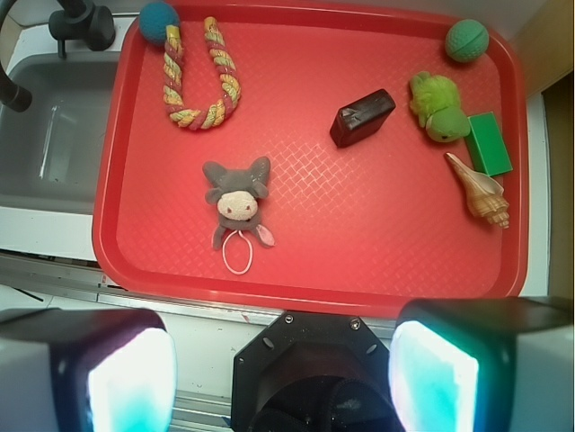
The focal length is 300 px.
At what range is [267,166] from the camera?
27.1 centimetres

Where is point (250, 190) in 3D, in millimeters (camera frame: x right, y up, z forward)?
(-20, 27, 263)

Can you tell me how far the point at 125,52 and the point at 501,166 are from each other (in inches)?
15.62

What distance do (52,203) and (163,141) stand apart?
0.136 meters

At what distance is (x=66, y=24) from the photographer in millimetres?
281

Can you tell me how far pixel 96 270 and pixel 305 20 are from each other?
33.7cm

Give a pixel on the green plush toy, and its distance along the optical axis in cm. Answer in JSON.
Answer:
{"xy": [437, 105], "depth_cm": 26.3}

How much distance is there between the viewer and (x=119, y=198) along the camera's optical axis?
0.962 ft

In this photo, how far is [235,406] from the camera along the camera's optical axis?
10.13 inches

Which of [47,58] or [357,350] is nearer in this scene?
[357,350]

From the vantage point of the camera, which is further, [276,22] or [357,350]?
[276,22]

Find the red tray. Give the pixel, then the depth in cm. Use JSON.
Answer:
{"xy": [296, 287], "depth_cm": 28.1}

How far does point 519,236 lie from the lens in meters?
0.265

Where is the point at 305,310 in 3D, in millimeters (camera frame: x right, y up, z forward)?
(29, -81, 266)

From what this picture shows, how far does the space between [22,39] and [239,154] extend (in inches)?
12.45

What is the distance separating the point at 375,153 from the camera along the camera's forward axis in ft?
0.959

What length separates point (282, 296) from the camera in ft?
0.881

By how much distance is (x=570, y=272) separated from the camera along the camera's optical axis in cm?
26.0
